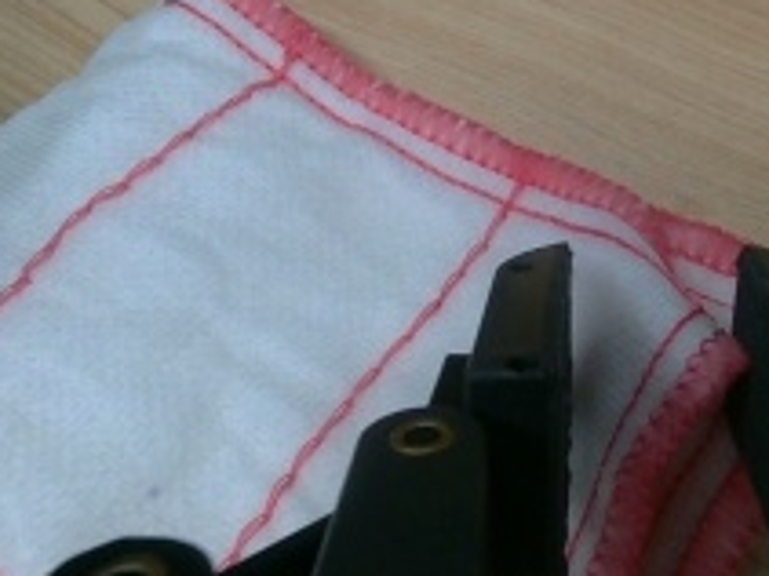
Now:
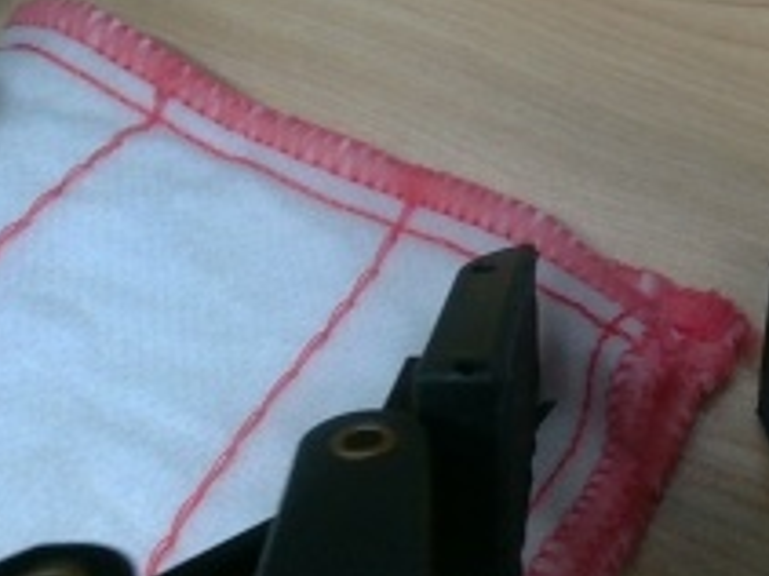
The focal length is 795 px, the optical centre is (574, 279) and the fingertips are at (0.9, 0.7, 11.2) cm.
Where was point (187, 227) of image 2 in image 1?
[312, 185]
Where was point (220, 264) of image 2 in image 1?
[342, 224]
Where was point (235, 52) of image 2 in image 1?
[381, 35]
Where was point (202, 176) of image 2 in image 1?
[326, 139]
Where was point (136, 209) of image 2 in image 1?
[265, 161]
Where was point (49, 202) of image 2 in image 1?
[182, 143]
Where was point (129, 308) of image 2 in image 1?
[257, 253]
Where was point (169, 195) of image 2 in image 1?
[295, 152]
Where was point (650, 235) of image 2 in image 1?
out of view
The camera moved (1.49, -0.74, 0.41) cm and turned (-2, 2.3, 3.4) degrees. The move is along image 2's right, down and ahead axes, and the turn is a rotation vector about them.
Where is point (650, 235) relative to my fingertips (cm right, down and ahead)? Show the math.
Match in image 1: out of view, so can't triangulate
Depth by eye ≈ 12.6 cm
Right of the camera = (x − centre x) × depth ÷ focal length = (650 − 574) × 12.6 ÷ 795 = 1.2 cm
Down from the camera = (y − centre y) × depth ÷ focal length = (235 − 279) × 12.6 ÷ 795 = -0.7 cm
Offset = (right, down, depth) − fingertips = (1.2, -0.7, 12.6) − (0.9, 0.7, 11.2) = (0.3, -1.4, 1.4) cm
Is that point where the fingertips would close? no
